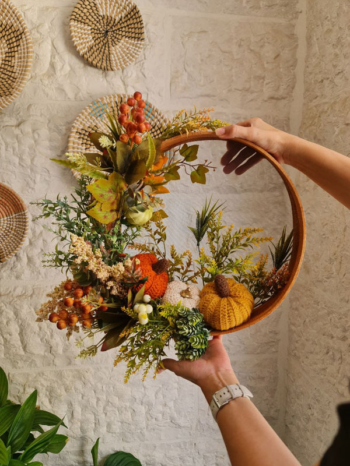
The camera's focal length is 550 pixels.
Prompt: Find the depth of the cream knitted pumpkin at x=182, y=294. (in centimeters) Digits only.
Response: 81.6

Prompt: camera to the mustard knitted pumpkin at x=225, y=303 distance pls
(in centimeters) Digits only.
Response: 80.0

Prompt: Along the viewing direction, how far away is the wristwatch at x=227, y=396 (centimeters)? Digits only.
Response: 79.3

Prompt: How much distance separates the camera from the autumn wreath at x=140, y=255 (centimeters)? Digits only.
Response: 83.9

